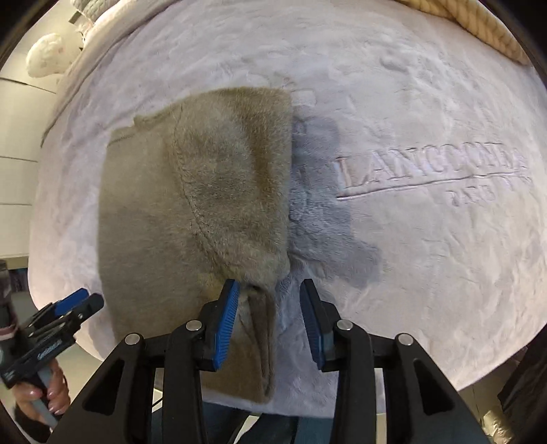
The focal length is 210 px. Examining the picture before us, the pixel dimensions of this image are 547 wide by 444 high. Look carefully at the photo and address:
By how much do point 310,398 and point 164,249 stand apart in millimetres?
167

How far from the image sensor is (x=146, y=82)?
216 millimetres

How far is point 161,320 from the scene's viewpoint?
0.148m

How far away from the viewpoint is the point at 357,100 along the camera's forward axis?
0.456ft

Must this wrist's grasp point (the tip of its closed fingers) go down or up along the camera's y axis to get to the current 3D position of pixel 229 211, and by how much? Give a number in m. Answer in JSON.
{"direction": "up", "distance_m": 0.051}

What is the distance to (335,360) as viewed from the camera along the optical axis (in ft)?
0.208

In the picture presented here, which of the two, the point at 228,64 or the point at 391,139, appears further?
the point at 228,64

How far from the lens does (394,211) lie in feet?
0.413

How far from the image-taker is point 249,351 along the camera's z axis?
0.130 meters

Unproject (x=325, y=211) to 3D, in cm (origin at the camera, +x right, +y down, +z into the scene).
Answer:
(3.8, -1.6, 14.1)

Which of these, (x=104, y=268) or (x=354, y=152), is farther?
(x=104, y=268)

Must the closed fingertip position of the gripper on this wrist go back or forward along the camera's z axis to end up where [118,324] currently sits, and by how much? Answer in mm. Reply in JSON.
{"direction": "forward", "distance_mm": 35}

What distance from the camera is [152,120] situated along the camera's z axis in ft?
0.601

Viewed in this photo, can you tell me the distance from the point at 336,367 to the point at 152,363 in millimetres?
71

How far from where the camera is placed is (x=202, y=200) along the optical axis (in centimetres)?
14.5

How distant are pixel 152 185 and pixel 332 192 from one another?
149mm

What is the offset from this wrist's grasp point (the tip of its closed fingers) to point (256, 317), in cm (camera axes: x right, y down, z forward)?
(-1.0, 1.9, 0.3)

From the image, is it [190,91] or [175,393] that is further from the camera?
[190,91]

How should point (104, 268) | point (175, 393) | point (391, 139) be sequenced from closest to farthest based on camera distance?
point (175, 393)
point (391, 139)
point (104, 268)

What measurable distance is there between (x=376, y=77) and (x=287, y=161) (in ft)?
0.414

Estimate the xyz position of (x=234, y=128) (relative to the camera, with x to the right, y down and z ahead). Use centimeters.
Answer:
(-2.7, -8.0, 14.5)

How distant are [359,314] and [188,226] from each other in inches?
5.31

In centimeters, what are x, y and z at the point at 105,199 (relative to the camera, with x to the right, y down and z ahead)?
(-18.5, -3.8, 18.2)

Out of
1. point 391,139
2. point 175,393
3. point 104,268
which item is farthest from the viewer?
point 104,268

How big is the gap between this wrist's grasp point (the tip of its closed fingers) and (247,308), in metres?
0.021

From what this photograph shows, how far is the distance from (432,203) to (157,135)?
0.815 ft

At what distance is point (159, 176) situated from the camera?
0.528 feet
